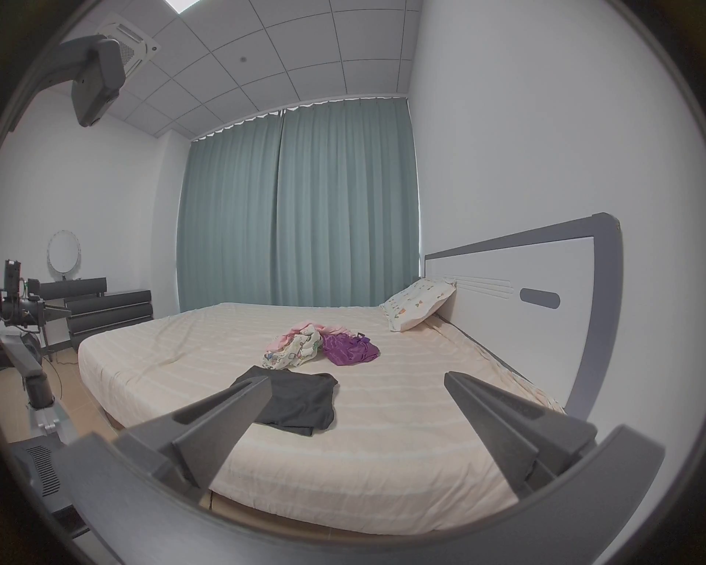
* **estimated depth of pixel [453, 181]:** 0.963 m
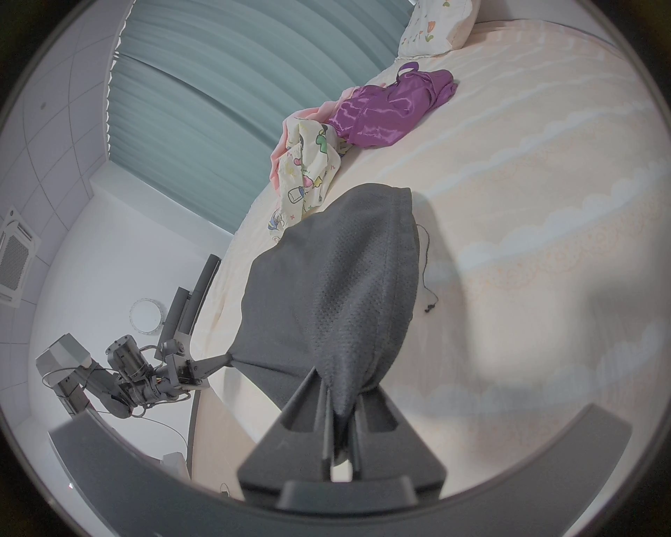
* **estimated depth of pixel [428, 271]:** 0.112 m
